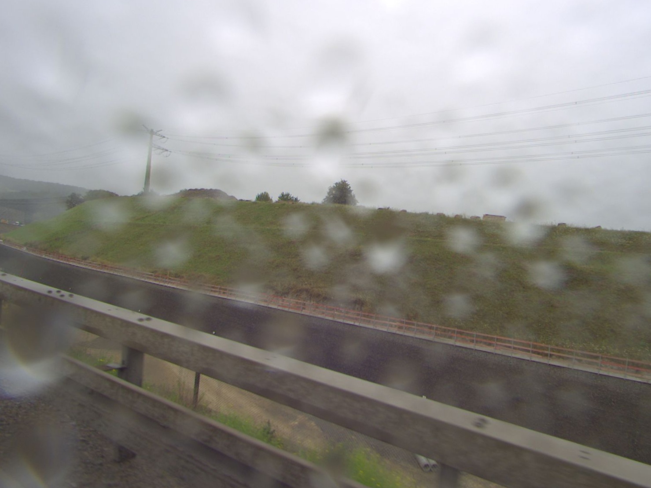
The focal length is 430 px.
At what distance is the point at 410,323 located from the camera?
4411 cm

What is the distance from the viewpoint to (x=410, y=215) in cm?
6953

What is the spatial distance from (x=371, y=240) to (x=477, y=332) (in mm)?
27120

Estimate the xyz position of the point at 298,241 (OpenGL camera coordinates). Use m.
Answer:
(-4.19, 0.32, -69.05)

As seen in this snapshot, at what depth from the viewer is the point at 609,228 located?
171 feet

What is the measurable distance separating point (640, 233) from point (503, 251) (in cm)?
1602

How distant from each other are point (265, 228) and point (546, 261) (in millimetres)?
46832

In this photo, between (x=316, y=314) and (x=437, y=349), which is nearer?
(x=437, y=349)

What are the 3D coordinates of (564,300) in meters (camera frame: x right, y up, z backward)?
(23.07, -5.24, -40.90)

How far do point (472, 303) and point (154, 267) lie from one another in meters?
56.6

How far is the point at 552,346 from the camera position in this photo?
33713mm

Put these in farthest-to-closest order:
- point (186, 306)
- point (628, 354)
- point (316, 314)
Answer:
point (186, 306) > point (316, 314) > point (628, 354)

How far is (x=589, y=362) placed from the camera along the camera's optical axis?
34.3 metres

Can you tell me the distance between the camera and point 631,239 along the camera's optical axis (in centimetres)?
4942

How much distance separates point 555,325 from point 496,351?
272 inches

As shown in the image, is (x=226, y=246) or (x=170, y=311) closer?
(x=170, y=311)

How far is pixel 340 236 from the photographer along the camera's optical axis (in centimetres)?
6622

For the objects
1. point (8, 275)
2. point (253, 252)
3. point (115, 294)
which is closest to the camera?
point (8, 275)

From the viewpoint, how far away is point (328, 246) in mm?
64168

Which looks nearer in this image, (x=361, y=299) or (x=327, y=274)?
(x=361, y=299)

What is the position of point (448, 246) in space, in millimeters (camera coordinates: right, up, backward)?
(15755, -349, -55151)

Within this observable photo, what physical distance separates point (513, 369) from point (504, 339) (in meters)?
3.76

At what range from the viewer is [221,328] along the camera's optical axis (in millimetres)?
56953
